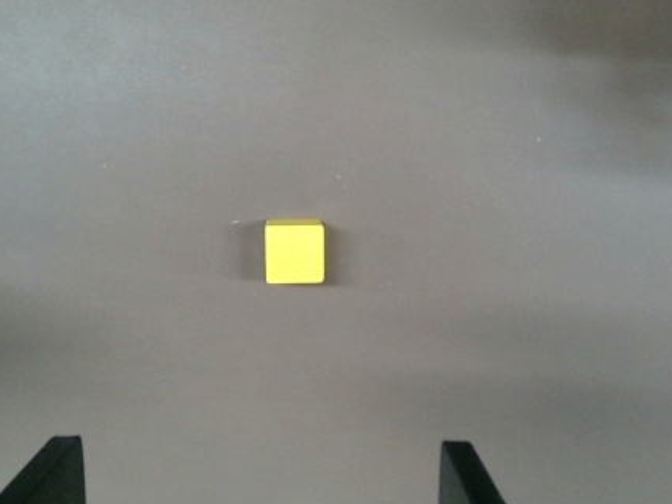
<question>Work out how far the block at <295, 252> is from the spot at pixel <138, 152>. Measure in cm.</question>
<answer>Around 18cm.</answer>
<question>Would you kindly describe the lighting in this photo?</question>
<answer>Soft and dim, with faint shadows.</answer>
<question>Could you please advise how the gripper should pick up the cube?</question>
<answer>Grasp it gently by two opposite sides.</answer>
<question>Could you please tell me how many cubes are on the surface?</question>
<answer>There is one cube on the surface.</answer>
